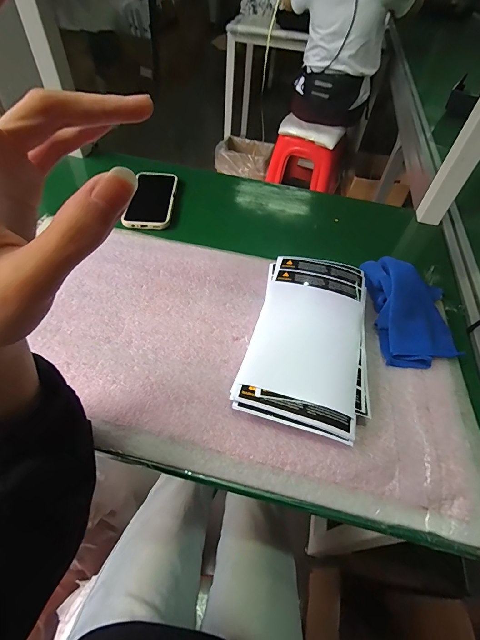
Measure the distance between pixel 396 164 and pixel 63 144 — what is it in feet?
4.03

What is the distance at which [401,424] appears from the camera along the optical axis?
0.37 meters

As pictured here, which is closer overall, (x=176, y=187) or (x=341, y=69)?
(x=176, y=187)

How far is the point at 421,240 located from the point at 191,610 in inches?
29.78

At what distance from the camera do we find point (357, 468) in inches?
13.29

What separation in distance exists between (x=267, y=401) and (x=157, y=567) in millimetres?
328

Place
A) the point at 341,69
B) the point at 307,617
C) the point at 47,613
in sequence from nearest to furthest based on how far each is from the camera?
the point at 47,613 < the point at 307,617 < the point at 341,69

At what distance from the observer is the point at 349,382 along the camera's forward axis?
1.214 ft

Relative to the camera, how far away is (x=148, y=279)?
1.582 ft

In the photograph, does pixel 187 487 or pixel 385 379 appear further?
pixel 187 487

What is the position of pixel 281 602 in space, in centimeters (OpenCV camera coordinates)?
(5.8, 39.8, 46.0)

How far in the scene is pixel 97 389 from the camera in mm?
366

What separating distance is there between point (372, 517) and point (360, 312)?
23.2 centimetres

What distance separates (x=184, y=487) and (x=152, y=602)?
145 millimetres

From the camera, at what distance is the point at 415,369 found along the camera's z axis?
1.381 feet

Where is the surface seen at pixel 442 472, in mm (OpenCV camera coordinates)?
(212, 160, 344)

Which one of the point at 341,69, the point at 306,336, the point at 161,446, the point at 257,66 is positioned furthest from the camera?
the point at 257,66

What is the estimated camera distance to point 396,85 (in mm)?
1262

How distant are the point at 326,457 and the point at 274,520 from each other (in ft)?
0.94

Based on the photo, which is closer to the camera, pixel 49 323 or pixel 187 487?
pixel 49 323

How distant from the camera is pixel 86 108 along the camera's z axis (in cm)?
14.2

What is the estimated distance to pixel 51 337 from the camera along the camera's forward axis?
15.93 inches

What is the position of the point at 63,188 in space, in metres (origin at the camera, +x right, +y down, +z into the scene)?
(-0.395, -0.295, 0.733)
